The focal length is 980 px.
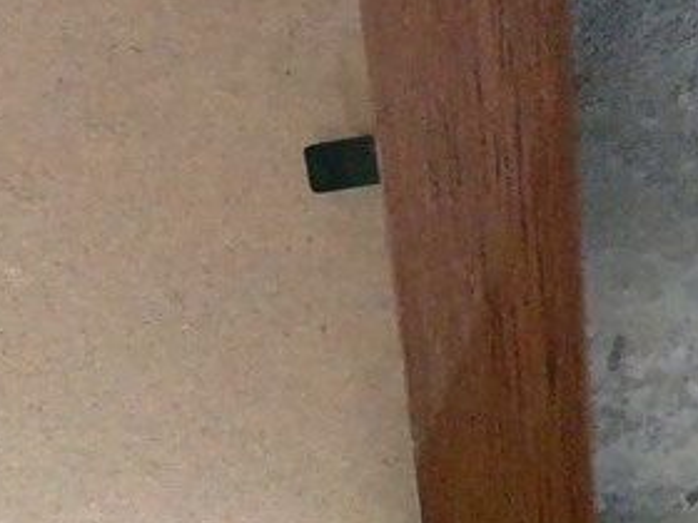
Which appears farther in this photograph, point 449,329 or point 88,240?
point 88,240

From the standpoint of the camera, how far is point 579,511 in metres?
0.084

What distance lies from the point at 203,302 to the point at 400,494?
2.9 centimetres

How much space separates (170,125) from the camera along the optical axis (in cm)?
9.7

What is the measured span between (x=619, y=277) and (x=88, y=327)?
0.180 feet

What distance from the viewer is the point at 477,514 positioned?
0.086 metres

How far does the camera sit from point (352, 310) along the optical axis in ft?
0.322

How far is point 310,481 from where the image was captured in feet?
0.348

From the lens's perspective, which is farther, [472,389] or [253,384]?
[253,384]

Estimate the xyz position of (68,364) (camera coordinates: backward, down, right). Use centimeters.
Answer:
(-10.8, 1.1, -2.9)

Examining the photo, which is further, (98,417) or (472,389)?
(98,417)

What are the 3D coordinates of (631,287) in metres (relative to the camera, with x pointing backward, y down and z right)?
(-0.089, 0.002, 0.027)

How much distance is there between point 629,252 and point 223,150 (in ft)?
0.131

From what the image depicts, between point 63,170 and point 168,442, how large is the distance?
0.100 feet

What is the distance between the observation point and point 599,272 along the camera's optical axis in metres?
0.090

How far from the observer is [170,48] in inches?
3.70

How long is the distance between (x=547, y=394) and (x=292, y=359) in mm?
30

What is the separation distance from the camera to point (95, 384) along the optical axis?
10.8 centimetres

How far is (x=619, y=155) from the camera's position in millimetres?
85

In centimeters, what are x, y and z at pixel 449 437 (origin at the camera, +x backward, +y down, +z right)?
(-8.5, 1.5, 0.9)
